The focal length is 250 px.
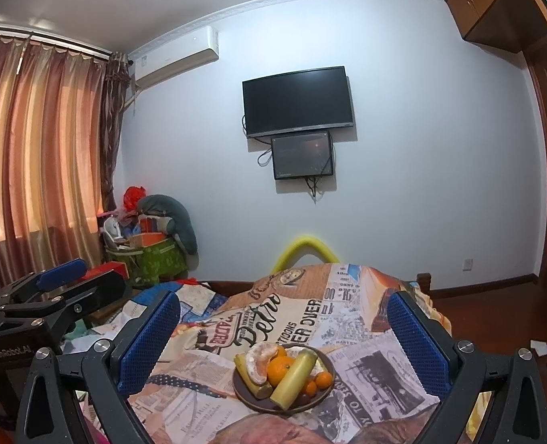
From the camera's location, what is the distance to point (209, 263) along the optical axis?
6.442ft

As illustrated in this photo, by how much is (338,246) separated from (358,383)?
1354mm

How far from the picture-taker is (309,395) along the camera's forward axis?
34.0 cm

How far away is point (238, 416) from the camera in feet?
1.029

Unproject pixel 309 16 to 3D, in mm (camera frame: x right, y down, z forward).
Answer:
(261, -1596, 1412)

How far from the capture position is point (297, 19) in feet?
4.729

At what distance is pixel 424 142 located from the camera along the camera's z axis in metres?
1.390

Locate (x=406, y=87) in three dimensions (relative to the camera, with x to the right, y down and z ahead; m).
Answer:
(0.908, -0.934, 1.351)

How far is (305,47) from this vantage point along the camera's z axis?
58.20 inches

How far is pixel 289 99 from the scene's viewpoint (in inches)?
59.57

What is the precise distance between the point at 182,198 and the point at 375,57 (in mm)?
1837

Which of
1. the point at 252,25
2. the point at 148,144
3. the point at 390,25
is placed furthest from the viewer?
the point at 148,144

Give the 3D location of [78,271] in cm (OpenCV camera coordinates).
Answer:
(-18.8, 4.6, 18.1)

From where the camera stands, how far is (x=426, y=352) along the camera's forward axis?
2.90 inches

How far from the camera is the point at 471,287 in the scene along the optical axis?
1.429 m

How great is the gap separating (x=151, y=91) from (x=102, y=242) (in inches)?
55.92

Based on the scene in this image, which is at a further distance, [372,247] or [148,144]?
[148,144]

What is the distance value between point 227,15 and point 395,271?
2.484m

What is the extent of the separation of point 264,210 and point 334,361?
1394mm

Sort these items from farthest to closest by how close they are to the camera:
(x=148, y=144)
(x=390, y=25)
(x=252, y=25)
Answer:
(x=148, y=144) > (x=252, y=25) > (x=390, y=25)

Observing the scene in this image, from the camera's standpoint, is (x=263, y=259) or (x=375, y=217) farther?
(x=263, y=259)

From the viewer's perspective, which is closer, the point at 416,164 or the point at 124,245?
the point at 416,164

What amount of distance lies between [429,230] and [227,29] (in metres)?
2.244
